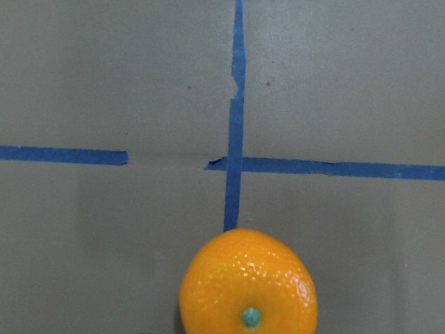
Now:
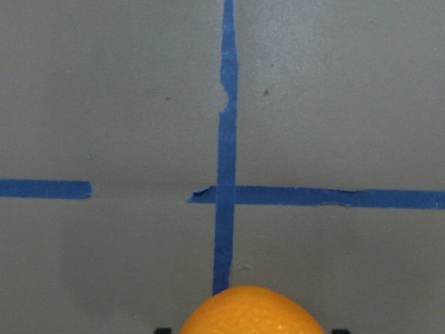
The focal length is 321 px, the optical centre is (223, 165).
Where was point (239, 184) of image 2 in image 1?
[245, 155]
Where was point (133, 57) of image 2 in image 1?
[162, 53]
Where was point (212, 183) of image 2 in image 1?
[224, 154]
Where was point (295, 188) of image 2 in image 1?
[289, 160]
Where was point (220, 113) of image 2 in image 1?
[231, 100]
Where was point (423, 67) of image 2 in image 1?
[392, 66]
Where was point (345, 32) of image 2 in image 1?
[331, 37]
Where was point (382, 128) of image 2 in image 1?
[358, 114]
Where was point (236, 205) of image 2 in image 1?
[242, 172]
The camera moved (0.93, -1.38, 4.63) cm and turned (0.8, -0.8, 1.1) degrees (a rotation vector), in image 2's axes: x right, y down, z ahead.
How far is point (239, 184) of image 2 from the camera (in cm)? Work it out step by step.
Match in image 1: (245, 155)
Lens distortion: small
With the camera's turn undone = (245, 155) rotated by (-0.8, 0.8, -1.1) degrees = (249, 159)
Shift in y = 159 - 184 = -25 px
Pixels from centre = 159 - 165 = -6 px
Depth = (focal length * move down - pixels from centre * move ahead) / shift = (321 * (-1.38) - (-6) * 4.63) / (-25) = (-442.98 - (-27.78)) / (-25) = -415.2 / (-25) = 16.6 cm
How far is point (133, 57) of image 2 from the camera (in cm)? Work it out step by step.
Match in image 1: (162, 53)
Lens distortion: small
With the camera's turn undone = (162, 53) rotated by (-0.8, 0.8, -1.1) degrees = (165, 59)
Shift in x = 165 - 133 = 32 px
Pixels from centre = 165 - 223 = -58 px
Depth = (focal length * move right - pixels from centre * move ahead) / shift = (321 * 0.93 - (-58) * 4.63) / 32 = (298.53 - (-268.54)) / 32 = 567.07 / 32 = 17.7 cm
